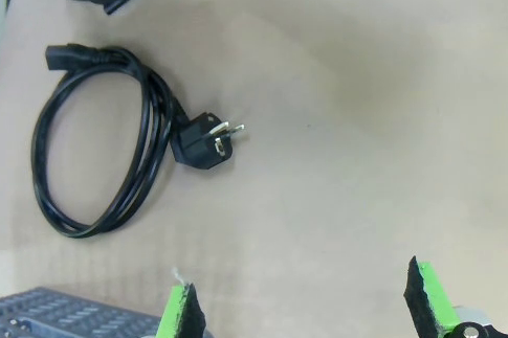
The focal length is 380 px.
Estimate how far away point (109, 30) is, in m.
0.283
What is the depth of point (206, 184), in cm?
28.3
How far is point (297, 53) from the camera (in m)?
0.277
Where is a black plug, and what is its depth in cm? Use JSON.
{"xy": [200, 140], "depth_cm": 25.2}
